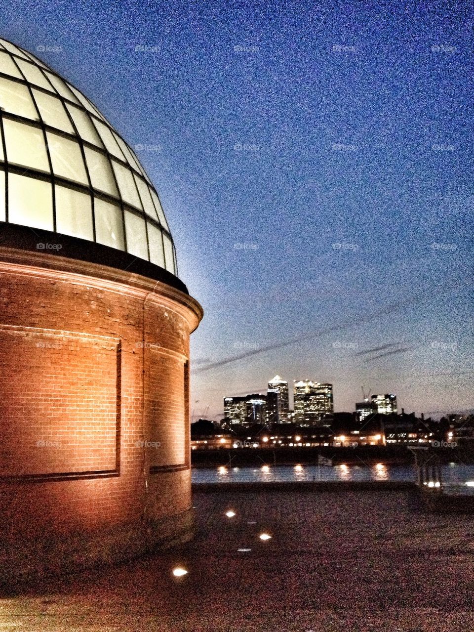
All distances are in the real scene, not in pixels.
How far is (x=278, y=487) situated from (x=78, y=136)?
16221mm

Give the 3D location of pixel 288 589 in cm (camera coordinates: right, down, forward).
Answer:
(73, 390, 831)

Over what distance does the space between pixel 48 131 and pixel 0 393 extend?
202 inches

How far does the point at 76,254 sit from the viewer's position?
33.5 ft

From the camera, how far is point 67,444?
10070 millimetres

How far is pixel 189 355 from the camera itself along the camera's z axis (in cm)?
1445

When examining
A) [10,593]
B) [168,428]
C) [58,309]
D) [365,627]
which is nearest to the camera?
[365,627]

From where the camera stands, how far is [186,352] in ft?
46.5

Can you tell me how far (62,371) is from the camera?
400 inches

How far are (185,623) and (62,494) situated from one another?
3816mm

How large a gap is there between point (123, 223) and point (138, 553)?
6453mm

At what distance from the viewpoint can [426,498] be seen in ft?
57.2

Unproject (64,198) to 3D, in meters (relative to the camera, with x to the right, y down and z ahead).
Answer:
(-3.21, -2.18, 10.84)

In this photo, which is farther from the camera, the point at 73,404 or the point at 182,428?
the point at 182,428

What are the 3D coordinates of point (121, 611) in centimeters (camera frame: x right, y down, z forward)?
(-147, 377, 743)

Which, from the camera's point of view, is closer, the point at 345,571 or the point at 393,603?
the point at 393,603

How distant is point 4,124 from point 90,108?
3.25 m

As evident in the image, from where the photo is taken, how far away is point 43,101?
11695mm

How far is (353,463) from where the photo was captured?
58531 millimetres

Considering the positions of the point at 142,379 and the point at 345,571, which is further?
the point at 142,379

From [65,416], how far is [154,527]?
10.1 ft

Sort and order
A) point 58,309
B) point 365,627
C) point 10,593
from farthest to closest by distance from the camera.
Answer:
point 58,309 > point 10,593 > point 365,627

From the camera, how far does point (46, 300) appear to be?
1004cm
